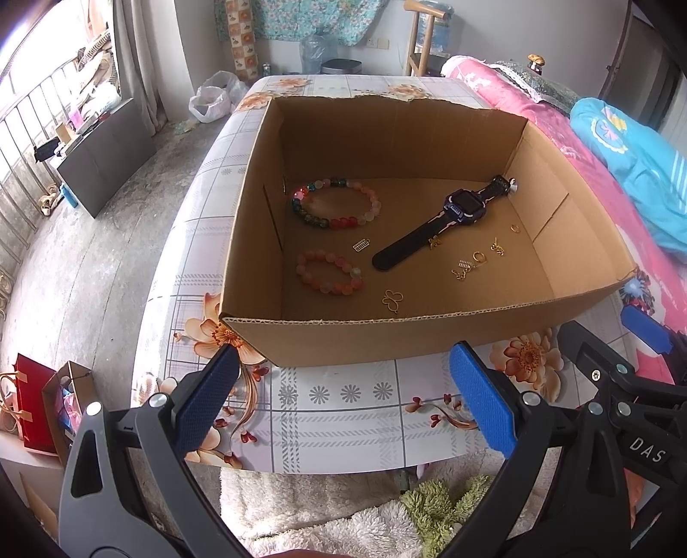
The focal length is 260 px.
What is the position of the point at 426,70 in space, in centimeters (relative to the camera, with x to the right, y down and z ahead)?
(32.6, -81.6, 79.3)

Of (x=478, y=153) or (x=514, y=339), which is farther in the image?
(x=478, y=153)

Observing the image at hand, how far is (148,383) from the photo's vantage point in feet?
0.57

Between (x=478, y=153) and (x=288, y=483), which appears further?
(x=478, y=153)

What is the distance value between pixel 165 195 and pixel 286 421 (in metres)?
1.18

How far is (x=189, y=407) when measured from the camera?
0.213 feet

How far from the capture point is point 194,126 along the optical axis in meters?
1.24

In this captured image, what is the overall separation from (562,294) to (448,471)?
0.24m

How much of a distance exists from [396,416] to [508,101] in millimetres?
715

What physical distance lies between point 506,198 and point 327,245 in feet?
0.83

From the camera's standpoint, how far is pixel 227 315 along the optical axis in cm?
10.1

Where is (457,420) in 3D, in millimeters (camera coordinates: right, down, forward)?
(91, 119, 175)

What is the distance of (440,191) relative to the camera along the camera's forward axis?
11.71 inches

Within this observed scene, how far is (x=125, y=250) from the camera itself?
2.652ft

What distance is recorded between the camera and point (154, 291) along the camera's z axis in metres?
0.23

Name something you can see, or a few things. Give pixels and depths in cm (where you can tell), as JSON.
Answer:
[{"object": "butterfly-shaped charm", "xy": [393, 301], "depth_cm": 22.7}, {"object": "cardboard box", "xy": [351, 339], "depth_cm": 12.5}, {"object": "multicoloured bead bracelet", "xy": [337, 204]}, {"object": "smaller pink bead bracelet", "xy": [329, 274]}, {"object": "dark watch", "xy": [447, 221], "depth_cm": 26.6}, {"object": "table", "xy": [344, 425], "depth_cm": 17.6}]

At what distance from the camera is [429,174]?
303 millimetres

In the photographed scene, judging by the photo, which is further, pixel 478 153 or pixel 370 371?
pixel 478 153
